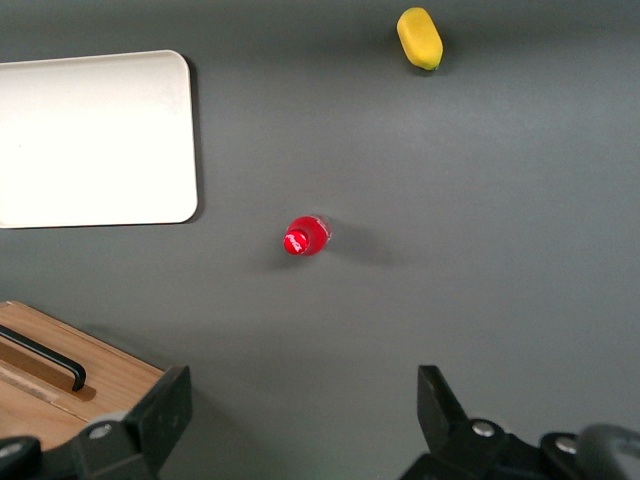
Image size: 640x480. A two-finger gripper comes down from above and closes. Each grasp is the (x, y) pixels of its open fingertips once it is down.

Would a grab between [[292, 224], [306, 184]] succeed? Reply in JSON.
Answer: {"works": false, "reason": "finger_hits_object"}

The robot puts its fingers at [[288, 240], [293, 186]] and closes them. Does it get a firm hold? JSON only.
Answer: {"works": false, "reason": "finger_hits_object"}

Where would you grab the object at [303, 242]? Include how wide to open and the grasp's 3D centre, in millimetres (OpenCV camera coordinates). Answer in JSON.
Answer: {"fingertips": [[296, 272], [313, 208]], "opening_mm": 78, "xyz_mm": [-24, 0, 454]}

